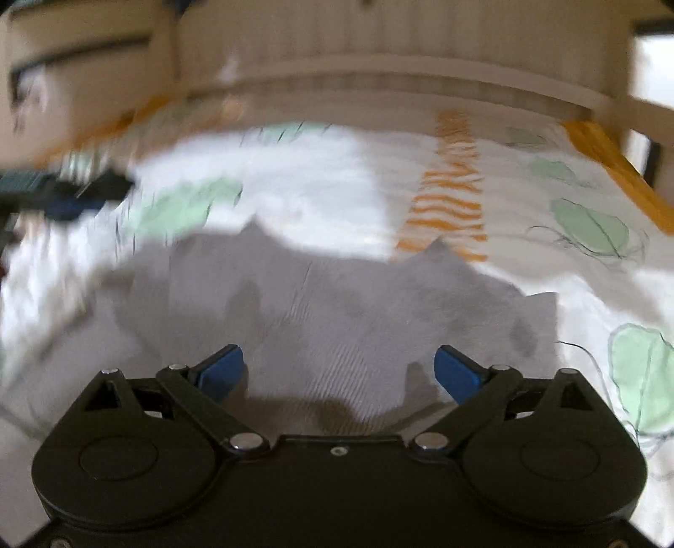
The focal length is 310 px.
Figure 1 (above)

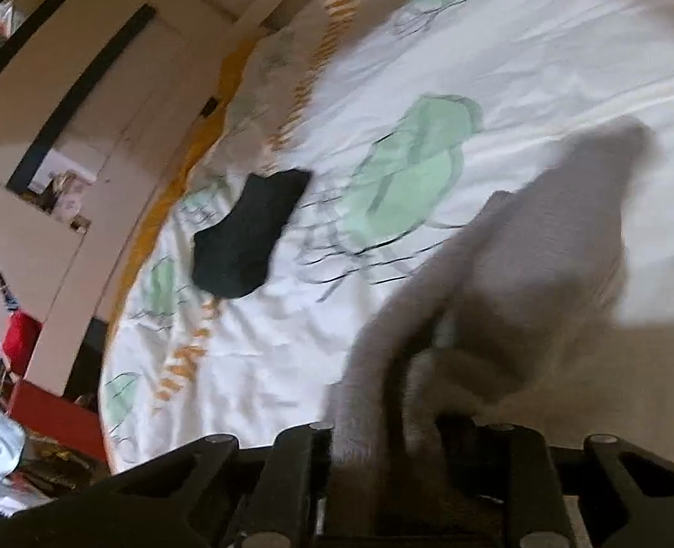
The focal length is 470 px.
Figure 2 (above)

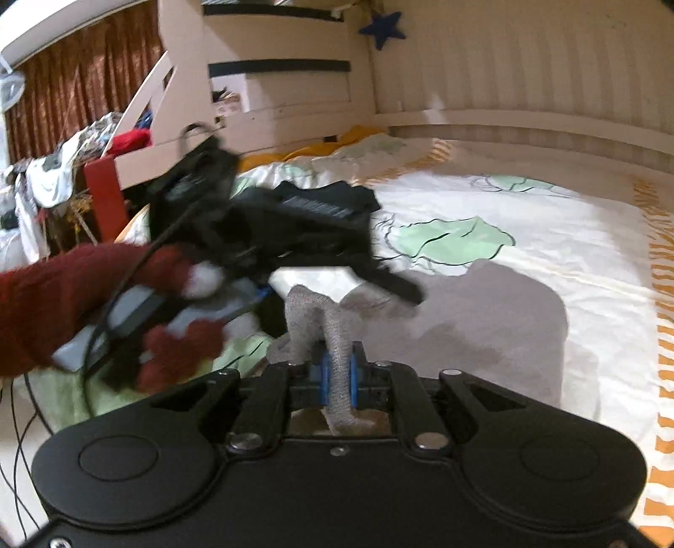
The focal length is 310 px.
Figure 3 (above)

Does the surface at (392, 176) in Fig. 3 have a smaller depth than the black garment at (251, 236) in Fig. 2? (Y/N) N
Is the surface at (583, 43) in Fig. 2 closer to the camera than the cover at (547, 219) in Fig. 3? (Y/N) Y
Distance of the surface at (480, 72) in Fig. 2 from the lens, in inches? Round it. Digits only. 20
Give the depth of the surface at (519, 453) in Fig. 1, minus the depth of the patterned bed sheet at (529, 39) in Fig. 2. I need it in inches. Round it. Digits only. -16
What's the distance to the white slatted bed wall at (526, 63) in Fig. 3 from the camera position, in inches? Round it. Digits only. 33
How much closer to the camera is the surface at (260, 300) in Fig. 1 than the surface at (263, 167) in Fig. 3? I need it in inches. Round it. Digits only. 28
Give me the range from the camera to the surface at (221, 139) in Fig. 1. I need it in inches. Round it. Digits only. 31
